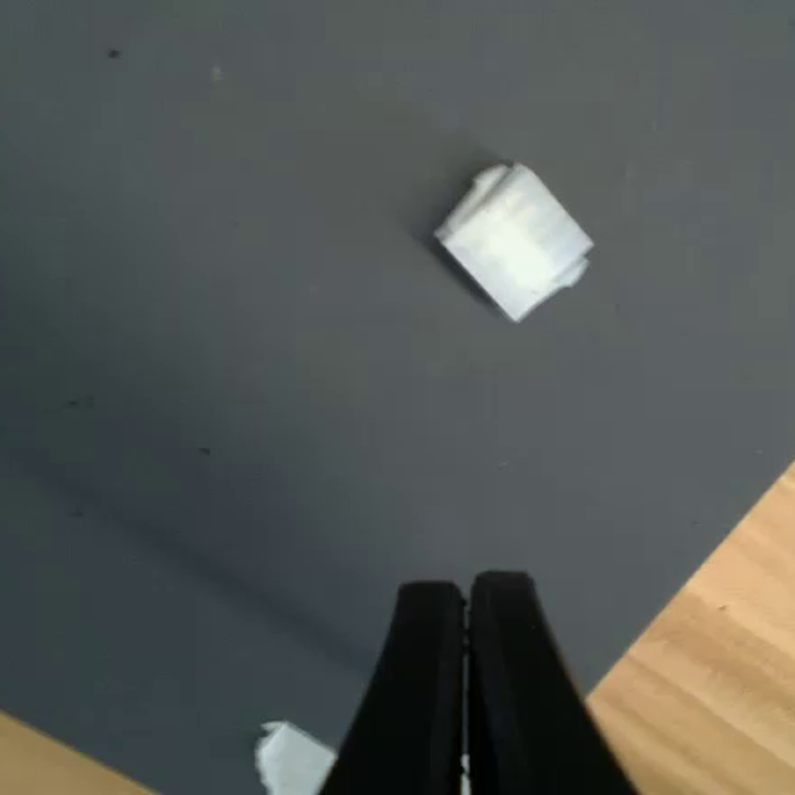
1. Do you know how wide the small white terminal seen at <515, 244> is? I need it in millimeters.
30 millimeters
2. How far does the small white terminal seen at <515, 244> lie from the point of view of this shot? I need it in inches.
9.2 inches
